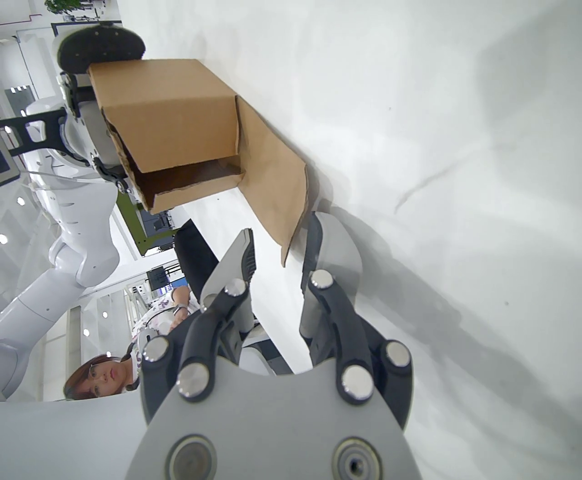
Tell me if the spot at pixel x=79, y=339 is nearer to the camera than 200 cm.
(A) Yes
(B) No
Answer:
(B)
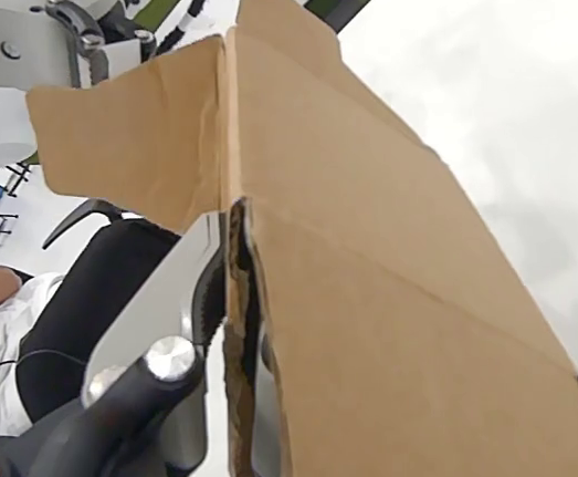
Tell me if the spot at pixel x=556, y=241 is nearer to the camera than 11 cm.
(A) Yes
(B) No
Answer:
(B)
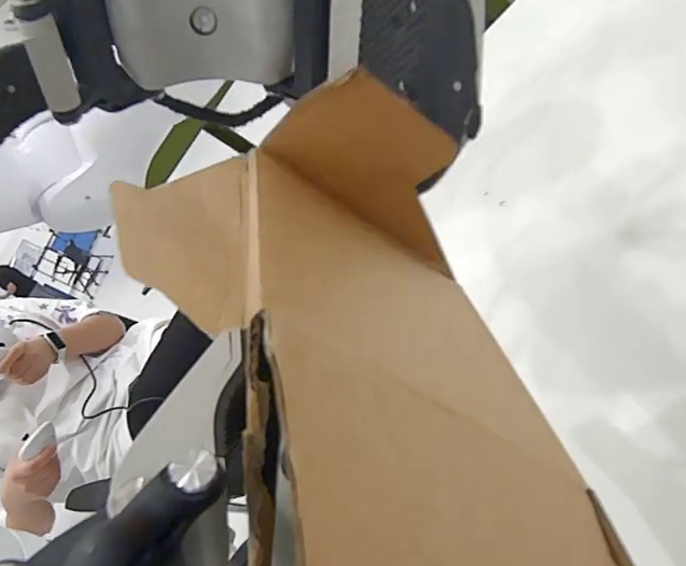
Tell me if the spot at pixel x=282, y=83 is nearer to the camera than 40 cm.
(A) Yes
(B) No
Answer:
(A)
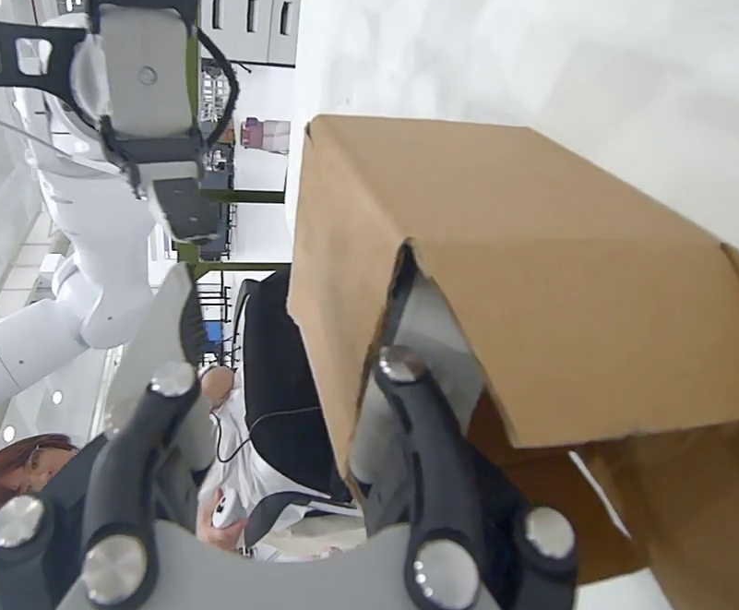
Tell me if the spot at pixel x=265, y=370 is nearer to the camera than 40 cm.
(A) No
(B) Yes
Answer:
(A)
